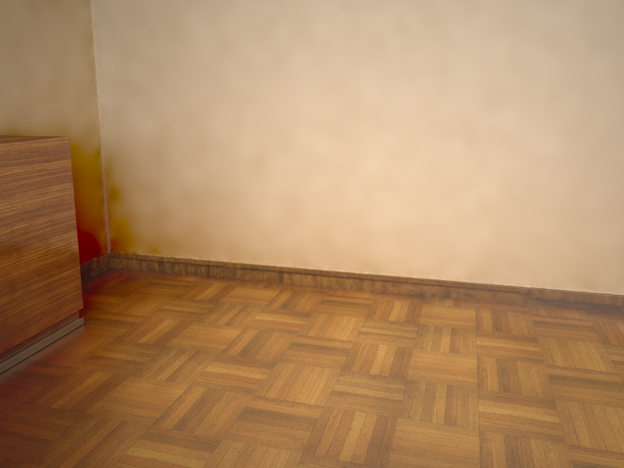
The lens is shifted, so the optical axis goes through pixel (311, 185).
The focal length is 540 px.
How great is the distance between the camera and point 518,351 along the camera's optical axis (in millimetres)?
2271

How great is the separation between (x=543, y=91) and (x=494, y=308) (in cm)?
110

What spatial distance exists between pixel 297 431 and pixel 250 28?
2050 mm

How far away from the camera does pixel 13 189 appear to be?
2.13 meters

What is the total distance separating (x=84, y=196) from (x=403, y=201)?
1.86m

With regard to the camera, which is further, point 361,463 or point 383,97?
point 383,97

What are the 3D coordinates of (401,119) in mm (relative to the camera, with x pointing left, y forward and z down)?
(-462, 2784, -340)

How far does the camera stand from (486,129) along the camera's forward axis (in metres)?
2.68

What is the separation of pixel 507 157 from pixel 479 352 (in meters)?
0.97

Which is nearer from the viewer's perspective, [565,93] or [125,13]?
[565,93]

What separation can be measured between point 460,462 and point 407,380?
470mm

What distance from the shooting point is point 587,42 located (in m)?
2.49

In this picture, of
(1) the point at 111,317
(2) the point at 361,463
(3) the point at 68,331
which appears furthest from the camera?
(1) the point at 111,317

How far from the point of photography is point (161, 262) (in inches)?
131

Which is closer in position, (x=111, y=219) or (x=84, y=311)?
(x=84, y=311)

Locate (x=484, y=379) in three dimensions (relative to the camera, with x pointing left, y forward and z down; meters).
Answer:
(-0.66, 2.05, 0.74)

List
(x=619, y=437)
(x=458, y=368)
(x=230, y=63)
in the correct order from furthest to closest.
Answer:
1. (x=230, y=63)
2. (x=458, y=368)
3. (x=619, y=437)

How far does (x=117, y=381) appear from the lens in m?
2.06

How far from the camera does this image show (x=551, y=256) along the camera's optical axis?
2.69 metres

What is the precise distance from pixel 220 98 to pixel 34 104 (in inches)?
37.8

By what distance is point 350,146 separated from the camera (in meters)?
2.88

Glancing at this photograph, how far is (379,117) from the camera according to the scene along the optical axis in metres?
2.81

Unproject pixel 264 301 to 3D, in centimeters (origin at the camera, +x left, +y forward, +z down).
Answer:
(25, 284, 61)
